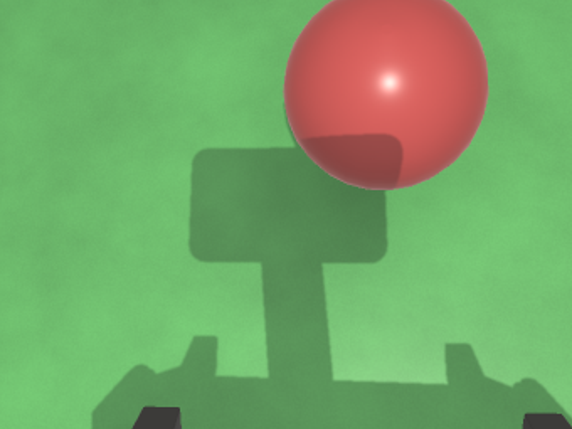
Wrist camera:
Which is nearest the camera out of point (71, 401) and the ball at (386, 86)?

That would be the ball at (386, 86).

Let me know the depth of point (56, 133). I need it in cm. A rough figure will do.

The camera is 25 centimeters from point (56, 133).

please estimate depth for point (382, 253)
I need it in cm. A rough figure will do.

Roughly 21 centimeters from the viewpoint.

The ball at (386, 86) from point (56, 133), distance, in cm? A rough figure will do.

It comes to 15 centimeters.

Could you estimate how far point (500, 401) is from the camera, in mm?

That's 193 millimeters.

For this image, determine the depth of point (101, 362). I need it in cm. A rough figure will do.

21 centimeters, roughly.

